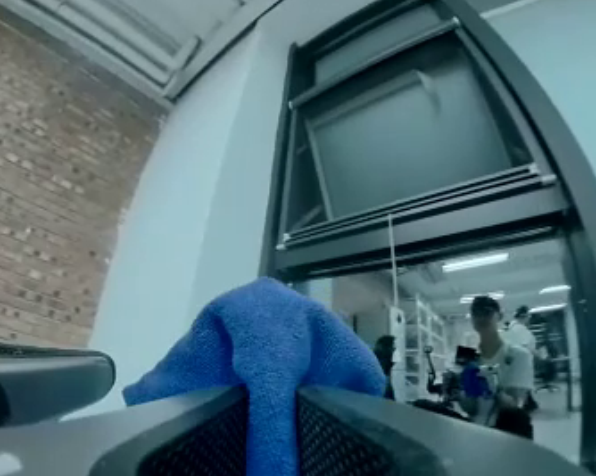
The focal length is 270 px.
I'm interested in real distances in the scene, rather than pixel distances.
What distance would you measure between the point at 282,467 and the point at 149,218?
4.391 ft

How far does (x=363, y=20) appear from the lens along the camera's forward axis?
1.308m

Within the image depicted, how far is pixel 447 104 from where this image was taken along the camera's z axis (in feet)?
2.961

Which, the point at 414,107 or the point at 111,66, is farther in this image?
the point at 111,66

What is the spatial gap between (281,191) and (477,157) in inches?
27.79

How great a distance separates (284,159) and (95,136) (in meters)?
1.368

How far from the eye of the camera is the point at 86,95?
4.679 feet

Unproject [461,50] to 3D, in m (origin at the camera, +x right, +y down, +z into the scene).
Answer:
(0.622, -0.708, 0.836)

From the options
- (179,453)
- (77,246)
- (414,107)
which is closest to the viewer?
(179,453)

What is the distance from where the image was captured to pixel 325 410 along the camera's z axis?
7.9 cm

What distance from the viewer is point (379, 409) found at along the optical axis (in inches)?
3.02

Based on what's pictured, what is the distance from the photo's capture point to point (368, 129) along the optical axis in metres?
1.095

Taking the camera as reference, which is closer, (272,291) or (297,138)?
(272,291)

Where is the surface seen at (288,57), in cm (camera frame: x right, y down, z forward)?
(-4.4, -107.8, 145.9)

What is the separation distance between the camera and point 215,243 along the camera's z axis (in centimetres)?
78.1

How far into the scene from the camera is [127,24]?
1421 millimetres

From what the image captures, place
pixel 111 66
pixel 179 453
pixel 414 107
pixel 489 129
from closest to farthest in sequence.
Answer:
pixel 179 453, pixel 489 129, pixel 414 107, pixel 111 66

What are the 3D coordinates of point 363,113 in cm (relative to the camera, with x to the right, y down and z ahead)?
(28.9, -54.9, 112.8)

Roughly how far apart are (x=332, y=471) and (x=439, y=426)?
0.038 m

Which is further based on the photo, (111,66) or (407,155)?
(111,66)

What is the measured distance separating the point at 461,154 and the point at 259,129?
0.772m

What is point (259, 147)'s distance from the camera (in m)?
1.052

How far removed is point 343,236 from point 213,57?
1.742 metres
